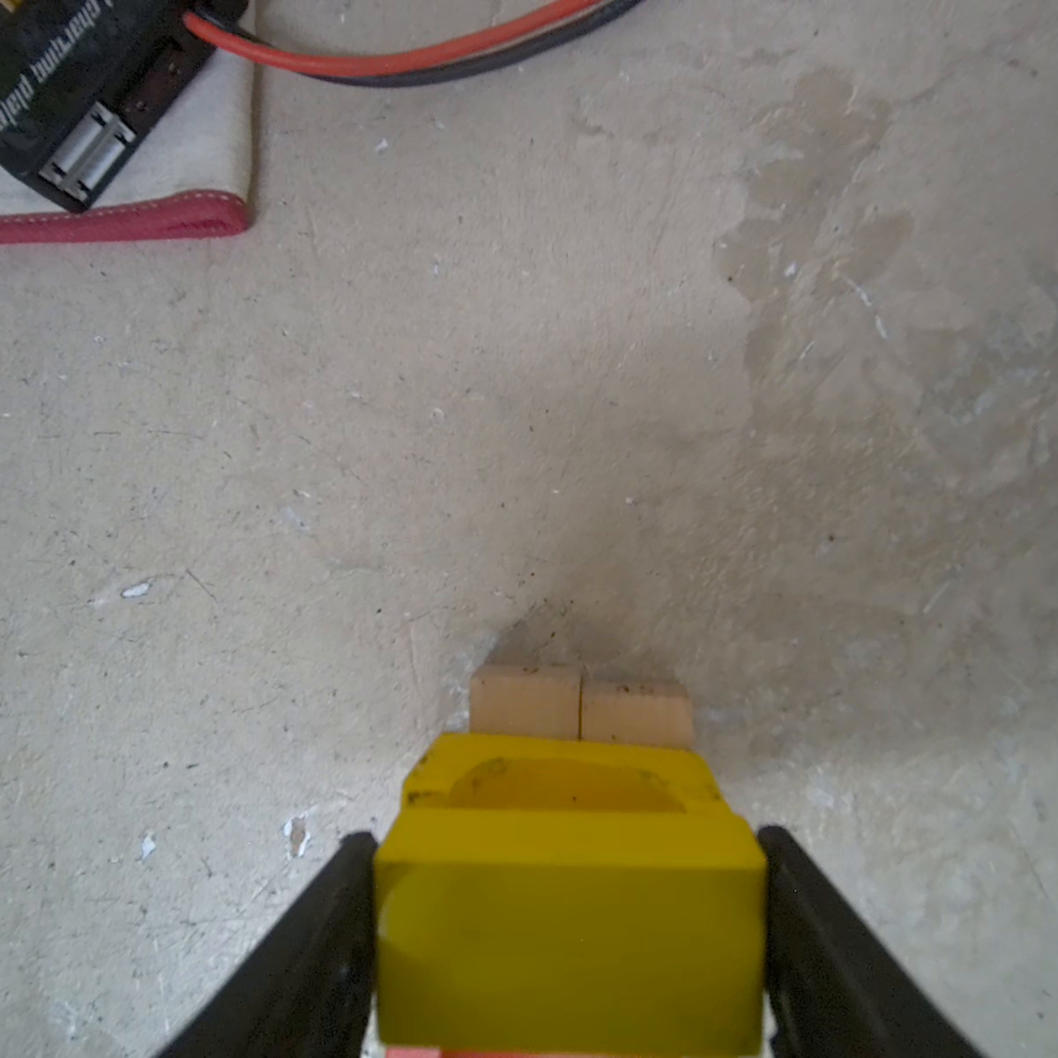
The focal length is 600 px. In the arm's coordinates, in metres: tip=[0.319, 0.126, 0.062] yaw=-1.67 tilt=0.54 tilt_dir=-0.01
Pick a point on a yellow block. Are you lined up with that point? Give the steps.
Yellow block: pixel (572, 865)
Going straight down, the gripper lands at: (555, 867)
Error right in the image: about 0.002 m
Error up in the image: about 0.005 m
Image right, in the arm's axes = (cos(yaw), sin(yaw)) = (cos(-1.67), sin(-1.67)) = (-0.099, -0.995)
Image up, in the arm's axes = (-sin(yaw), cos(yaw)) = (0.995, -0.099)
Move = error right * image right + error up * image up = 0.002 * (-0.099, -0.995) + 0.005 * (0.995, -0.099) = (0.005, -0.002) m
New position = tip + move = (0.319, 0.126) + (0.005, -0.002) = (0.324, 0.124) m
Length of the move = sqrt(0.005^2 + (-0.002)^2) = 0.005 m
Lined up (within 0.02 m)? 0.005 < 0.02, so yes
